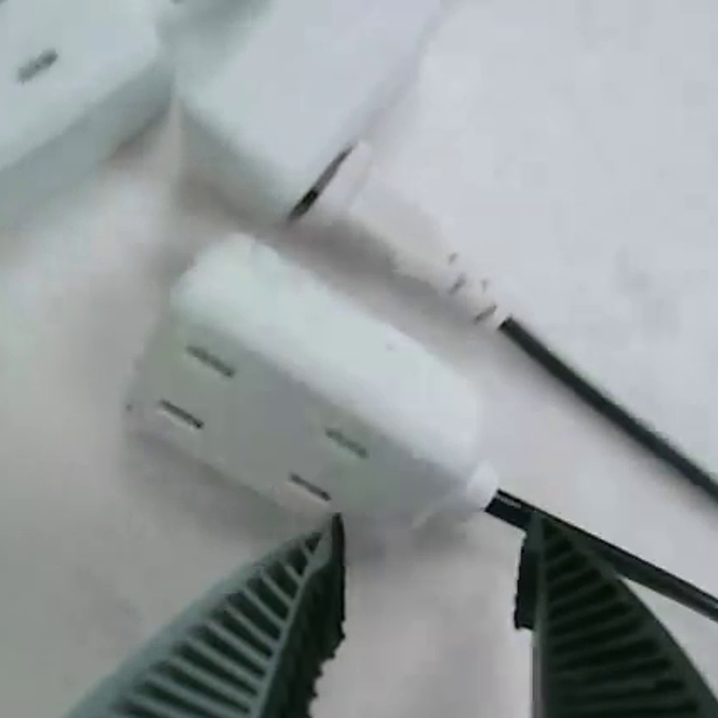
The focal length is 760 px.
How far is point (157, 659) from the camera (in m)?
0.093
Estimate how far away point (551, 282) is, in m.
0.133
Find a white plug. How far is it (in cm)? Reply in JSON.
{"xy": [295, 101], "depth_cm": 10.3}
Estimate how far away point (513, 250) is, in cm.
13.2
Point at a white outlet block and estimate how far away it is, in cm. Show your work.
Position in the image: (302, 395)
Edges: (165, 315), (491, 498)
Size in the image = sqrt((491 - 165)^2 + (498 - 315)^2) = 374 px
Actual size ≈ 5.5 cm
Distance from the camera = focal length * actual size / size in the image = 760 * 5.5 / 374 = 11.2 cm
